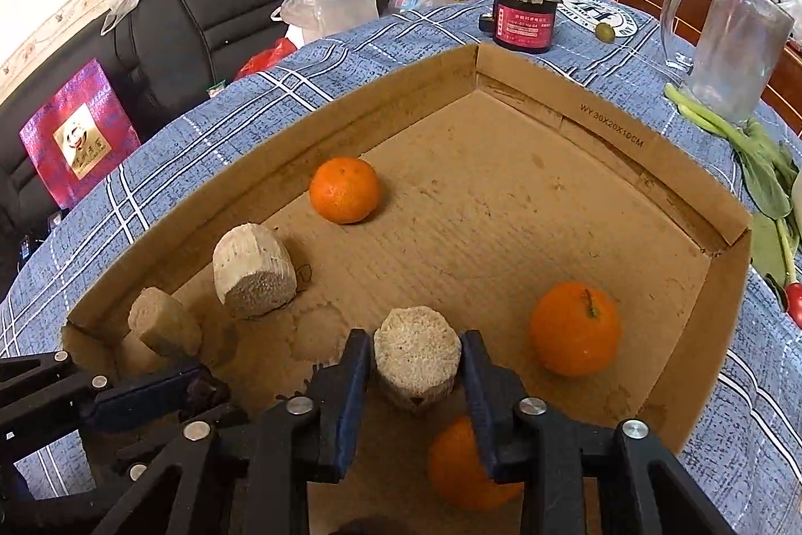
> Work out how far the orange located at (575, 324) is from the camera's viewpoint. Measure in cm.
Along the camera's viewing axis, the orange located at (575, 324) is 10.5 centimetres out.
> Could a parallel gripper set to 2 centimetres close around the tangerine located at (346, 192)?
no
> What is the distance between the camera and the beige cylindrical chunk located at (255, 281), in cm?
The range from the camera to the beige cylindrical chunk located at (255, 281) is 12.3 centimetres.
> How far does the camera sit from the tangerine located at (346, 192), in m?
The tangerine located at (346, 192) appears at a camera distance of 0.148 metres.
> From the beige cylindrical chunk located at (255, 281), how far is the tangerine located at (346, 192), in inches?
As the crow flies, the beige cylindrical chunk located at (255, 281) to the tangerine located at (346, 192) is 2.2 inches.
